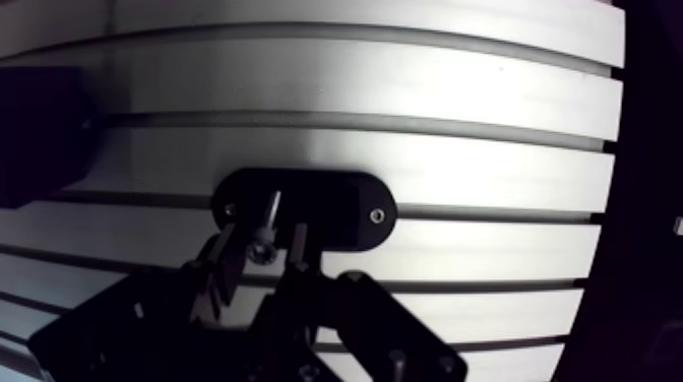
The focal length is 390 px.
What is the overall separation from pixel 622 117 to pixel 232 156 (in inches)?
10.71

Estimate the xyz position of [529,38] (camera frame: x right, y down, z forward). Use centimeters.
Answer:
(11.2, -9.6, 19.4)

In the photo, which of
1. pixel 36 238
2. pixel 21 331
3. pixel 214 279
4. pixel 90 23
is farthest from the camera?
pixel 21 331

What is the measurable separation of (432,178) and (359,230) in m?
0.05

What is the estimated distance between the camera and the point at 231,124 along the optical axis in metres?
0.22

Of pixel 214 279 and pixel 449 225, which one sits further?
pixel 449 225

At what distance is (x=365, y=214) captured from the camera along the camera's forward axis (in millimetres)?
211

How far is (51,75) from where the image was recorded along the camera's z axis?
171 millimetres

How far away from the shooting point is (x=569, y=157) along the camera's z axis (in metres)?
0.21

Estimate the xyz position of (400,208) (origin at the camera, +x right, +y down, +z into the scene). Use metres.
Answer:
(0.038, 0.004, 0.232)

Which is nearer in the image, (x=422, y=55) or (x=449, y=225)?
(x=422, y=55)

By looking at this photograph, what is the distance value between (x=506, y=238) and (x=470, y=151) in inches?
2.44

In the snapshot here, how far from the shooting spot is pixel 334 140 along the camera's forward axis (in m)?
0.21

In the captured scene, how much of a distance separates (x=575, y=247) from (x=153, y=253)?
285mm

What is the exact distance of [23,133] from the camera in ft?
0.51

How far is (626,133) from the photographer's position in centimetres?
23.3

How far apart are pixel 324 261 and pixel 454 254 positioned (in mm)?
80

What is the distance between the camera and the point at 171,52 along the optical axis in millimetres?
199

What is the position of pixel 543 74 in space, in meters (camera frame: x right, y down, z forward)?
(0.122, -0.076, 0.200)

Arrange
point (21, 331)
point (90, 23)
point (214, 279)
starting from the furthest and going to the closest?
1. point (21, 331)
2. point (90, 23)
3. point (214, 279)

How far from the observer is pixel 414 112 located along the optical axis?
20.8 cm

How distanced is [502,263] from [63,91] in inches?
11.64

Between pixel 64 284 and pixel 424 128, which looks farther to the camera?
pixel 64 284
